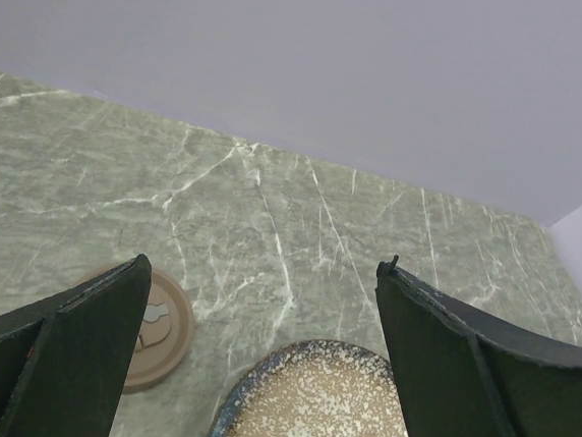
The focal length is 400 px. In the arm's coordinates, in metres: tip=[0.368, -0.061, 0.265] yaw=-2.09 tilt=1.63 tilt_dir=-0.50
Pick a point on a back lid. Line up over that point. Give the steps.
Back lid: pixel (162, 326)
Spot straight below the gripper: (140, 435)
Offset right in the picture ≈ -0.004 m
Offset up in the picture ≈ 0.085 m
Picture right, in the arm's axes = (cos(yaw), sin(yaw)) = (cos(-2.09), sin(-2.09)) = (-0.496, -0.868)
Picture up, in the arm's axes = (-sin(yaw), cos(yaw)) = (0.868, -0.496)
Move = offset right * picture right + offset up * picture up = -0.004 * (-0.496, -0.868) + 0.085 * (0.868, -0.496) = (0.076, -0.039) m
Target = tip + move = (0.368, -0.061) + (0.076, -0.039) = (0.444, -0.100) m
Distance to move = sqrt(0.076^2 + (-0.039)^2) = 0.085 m
Lined up already (within 0.02 m)? 0.085 >= 0.02, so no
